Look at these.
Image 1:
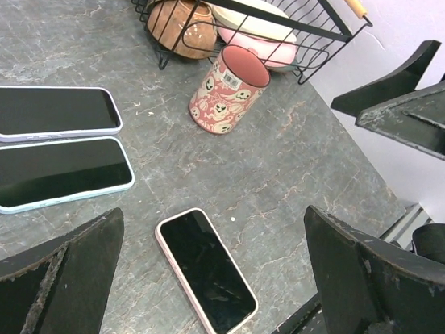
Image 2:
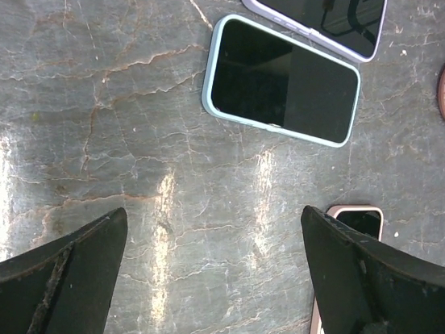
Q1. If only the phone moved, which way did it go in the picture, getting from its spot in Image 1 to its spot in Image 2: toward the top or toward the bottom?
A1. Toward the top

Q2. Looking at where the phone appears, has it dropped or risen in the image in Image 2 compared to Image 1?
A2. Risen

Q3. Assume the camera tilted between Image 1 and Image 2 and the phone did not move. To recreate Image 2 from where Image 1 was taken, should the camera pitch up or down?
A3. Down

